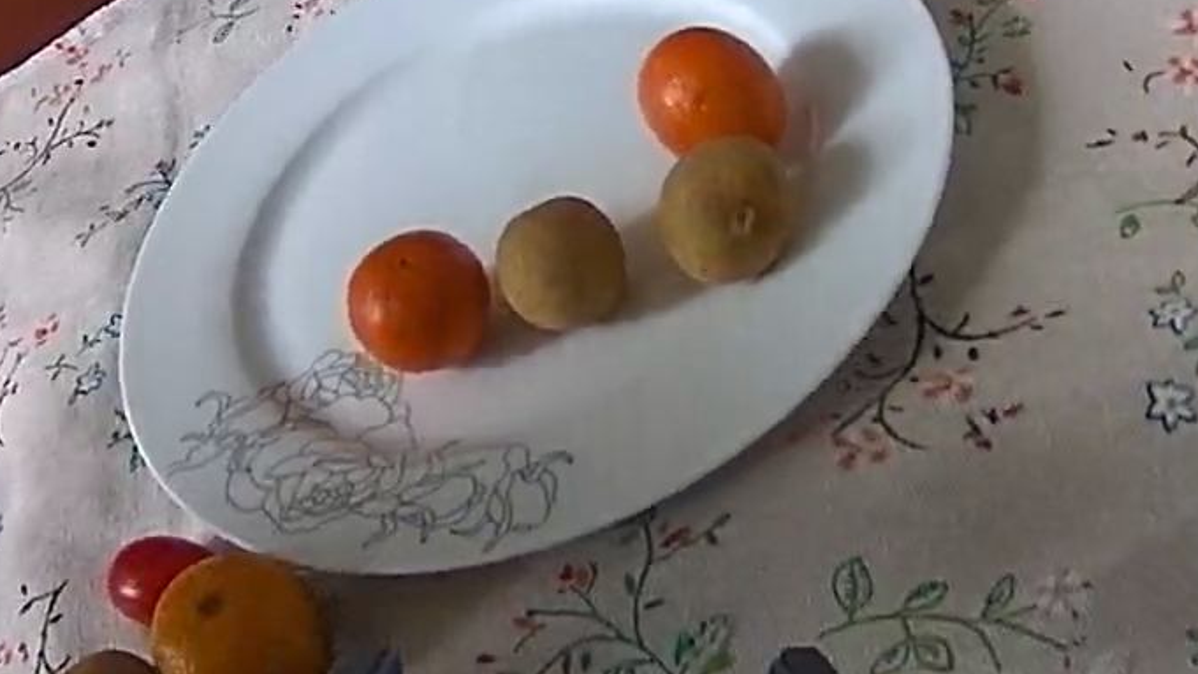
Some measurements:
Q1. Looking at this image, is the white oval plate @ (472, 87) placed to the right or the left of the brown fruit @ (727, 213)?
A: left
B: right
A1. A

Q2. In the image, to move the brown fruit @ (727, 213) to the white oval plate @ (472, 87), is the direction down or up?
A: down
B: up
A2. B

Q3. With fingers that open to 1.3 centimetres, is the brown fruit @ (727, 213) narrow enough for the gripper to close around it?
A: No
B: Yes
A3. A

